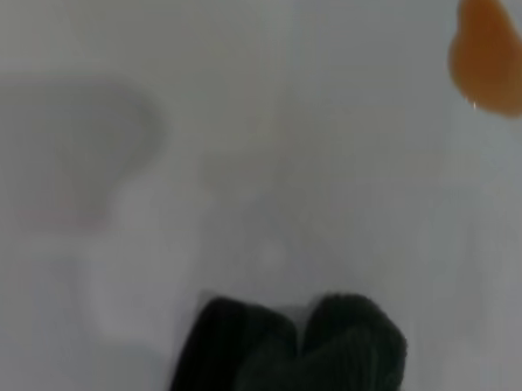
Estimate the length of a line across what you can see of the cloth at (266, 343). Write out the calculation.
Physical size ~ 7.0 cm
Opposite edges: (185, 343), (406, 343)
Size in the image = 406 - 185 = 221 px
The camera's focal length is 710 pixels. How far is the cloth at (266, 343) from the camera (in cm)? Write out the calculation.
Depth = focal length * physical size / size in the image = 710 * 7.0 / 221 = 22.5 cm
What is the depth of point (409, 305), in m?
0.231
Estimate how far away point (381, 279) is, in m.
0.231
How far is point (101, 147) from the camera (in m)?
0.228
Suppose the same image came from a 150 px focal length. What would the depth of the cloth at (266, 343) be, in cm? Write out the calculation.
Depth = focal length * physical size / size in the image = 150 * 7.0 / 221 = 4.8 cm
